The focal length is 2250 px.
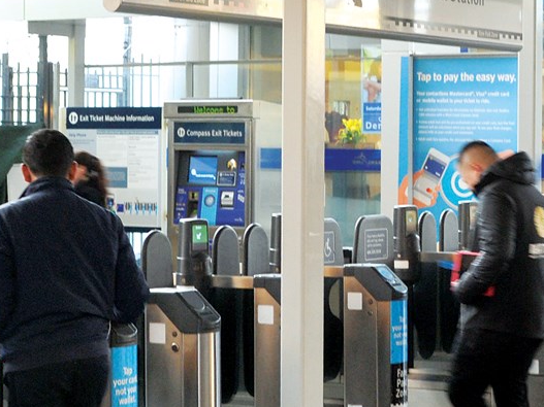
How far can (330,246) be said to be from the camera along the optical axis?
11746mm

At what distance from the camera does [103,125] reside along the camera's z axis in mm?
18079

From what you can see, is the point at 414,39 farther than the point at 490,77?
No

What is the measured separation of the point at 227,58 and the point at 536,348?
1452cm

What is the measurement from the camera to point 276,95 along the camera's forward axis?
23.6 metres

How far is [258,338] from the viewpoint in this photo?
10.1 m

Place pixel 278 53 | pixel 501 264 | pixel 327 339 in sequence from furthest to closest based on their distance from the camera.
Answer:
pixel 278 53, pixel 327 339, pixel 501 264

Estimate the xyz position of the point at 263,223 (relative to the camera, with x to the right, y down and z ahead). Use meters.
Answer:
(-0.07, 0.16, 18.42)

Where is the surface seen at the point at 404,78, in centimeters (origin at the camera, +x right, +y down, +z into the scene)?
(109, -103, 1858)

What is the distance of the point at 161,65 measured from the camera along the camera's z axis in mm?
24251

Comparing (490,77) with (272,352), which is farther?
(490,77)

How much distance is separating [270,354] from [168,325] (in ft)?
4.31

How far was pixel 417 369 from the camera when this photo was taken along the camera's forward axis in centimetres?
1305

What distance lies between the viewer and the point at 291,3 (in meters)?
7.36

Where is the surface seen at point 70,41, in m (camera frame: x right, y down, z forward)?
(-2.22, -1.78, 24.89)

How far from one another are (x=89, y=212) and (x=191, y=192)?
10.1 m

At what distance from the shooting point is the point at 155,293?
881 cm

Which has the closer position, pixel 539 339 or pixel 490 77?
pixel 539 339

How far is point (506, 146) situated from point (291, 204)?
36.8 ft

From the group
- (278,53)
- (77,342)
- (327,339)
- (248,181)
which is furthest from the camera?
(278,53)

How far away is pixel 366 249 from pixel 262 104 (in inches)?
216

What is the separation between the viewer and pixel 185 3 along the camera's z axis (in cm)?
938

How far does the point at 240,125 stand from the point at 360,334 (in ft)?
21.2
